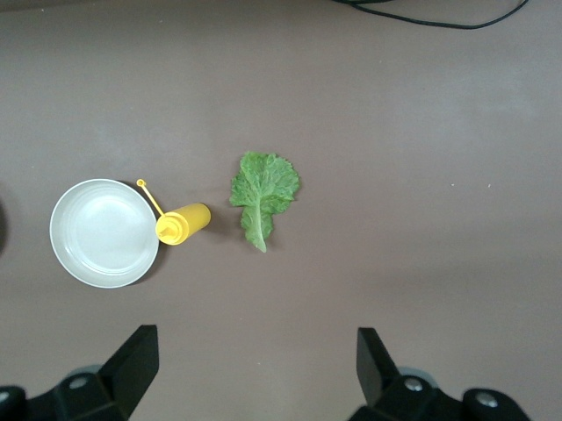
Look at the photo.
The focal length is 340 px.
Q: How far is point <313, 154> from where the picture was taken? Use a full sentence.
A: Point <313, 154> lies at roughly 60.0 centimeters from the camera.
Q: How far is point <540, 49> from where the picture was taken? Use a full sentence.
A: Point <540, 49> lies at roughly 56.9 centimeters from the camera.
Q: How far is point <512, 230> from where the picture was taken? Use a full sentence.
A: Point <512, 230> lies at roughly 60.4 centimeters from the camera.
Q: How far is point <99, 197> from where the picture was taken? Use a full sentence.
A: Point <99, 197> lies at roughly 61.2 centimeters from the camera.
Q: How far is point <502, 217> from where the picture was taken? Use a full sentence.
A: Point <502, 217> lies at roughly 60.2 centimeters from the camera.
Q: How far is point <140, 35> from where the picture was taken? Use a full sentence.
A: Point <140, 35> lies at roughly 58.5 centimeters from the camera.
